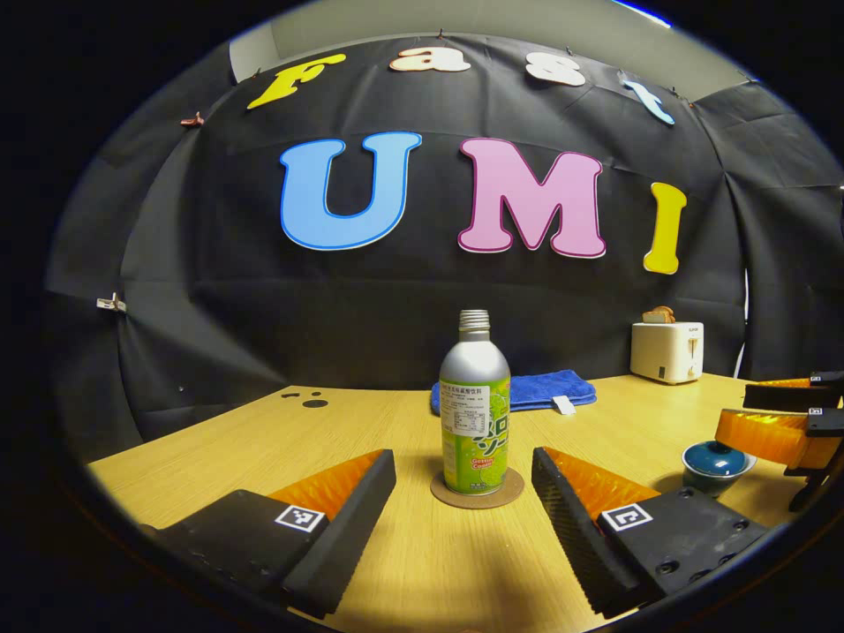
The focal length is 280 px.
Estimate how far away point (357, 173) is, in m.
0.489
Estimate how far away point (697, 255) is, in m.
0.602
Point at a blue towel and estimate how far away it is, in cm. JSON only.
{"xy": [536, 389], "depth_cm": 54.3}
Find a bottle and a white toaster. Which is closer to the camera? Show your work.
Bottle: pixel (473, 369), depth ≈ 21.5 cm
White toaster: pixel (665, 342), depth ≈ 54.4 cm
Comparison: 21.5 < 54.4
Answer: bottle
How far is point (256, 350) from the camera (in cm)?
55.0
